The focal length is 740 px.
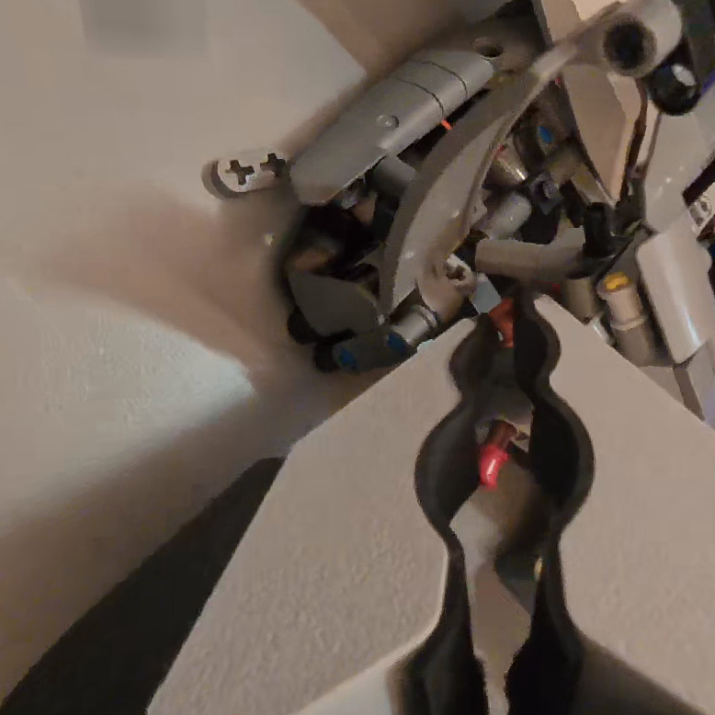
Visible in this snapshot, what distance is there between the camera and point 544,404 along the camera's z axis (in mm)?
101

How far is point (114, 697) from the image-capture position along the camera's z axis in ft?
0.229

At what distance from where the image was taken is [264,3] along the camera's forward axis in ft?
0.528

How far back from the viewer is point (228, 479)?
146 millimetres

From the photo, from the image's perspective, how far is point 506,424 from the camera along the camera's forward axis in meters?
0.148

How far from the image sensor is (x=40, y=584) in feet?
0.427

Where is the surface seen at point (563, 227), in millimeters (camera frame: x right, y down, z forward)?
(49, -30, 164)

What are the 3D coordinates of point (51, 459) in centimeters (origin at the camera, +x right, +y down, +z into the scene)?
(-4.7, 1.7, 13.3)

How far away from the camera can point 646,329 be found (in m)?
0.120

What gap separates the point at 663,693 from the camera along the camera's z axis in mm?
61

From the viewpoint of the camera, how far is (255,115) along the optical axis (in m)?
0.158
